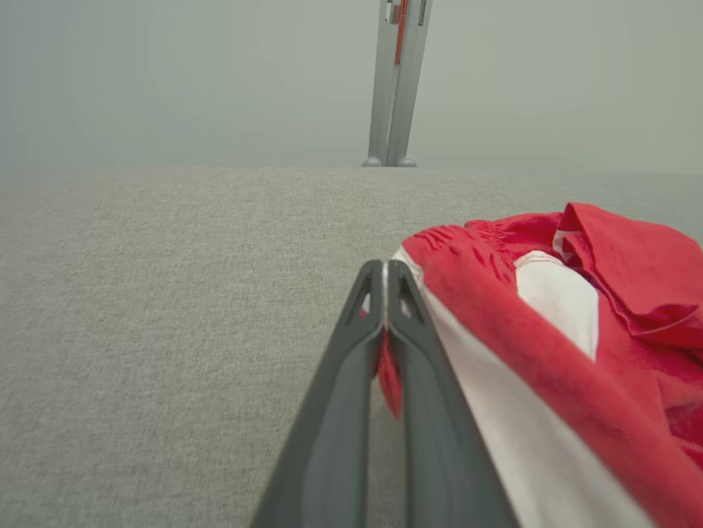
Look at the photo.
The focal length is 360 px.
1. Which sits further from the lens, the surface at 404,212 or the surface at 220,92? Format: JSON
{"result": "surface at 220,92"}
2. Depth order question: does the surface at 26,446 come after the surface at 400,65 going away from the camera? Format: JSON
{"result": false}
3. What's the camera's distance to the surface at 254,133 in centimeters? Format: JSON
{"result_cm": 63}
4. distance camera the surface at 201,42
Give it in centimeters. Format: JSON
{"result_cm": 53}
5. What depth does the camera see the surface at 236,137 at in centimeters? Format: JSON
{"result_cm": 63}
